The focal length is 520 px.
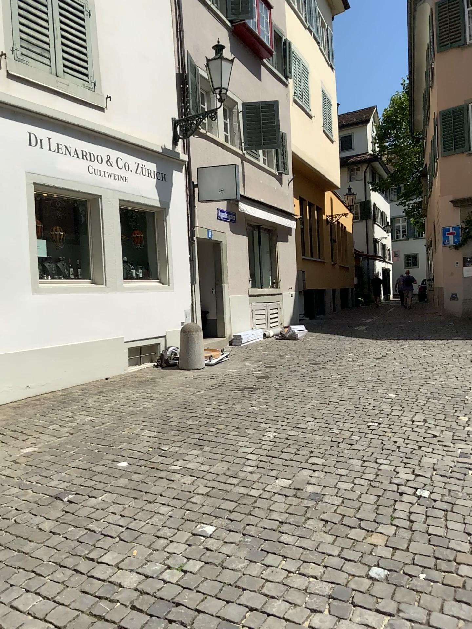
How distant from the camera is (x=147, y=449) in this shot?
4.37 metres

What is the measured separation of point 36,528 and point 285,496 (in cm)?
148

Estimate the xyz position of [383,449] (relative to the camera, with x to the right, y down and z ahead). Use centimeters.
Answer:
(116, 108, 413)

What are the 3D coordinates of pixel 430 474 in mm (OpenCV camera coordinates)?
(1340, 1121, 3635)

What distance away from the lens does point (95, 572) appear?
8.27 ft

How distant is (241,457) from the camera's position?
4098mm

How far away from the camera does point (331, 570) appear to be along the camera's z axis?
250 cm

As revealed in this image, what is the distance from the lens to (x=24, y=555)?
2.71m

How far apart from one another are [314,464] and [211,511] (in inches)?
40.4

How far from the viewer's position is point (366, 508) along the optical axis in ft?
10.3

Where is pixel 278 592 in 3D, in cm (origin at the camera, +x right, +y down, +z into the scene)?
(18, 125, 235)

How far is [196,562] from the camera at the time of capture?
8.47ft

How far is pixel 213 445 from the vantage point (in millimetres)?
4449

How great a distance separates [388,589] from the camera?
2.36 metres
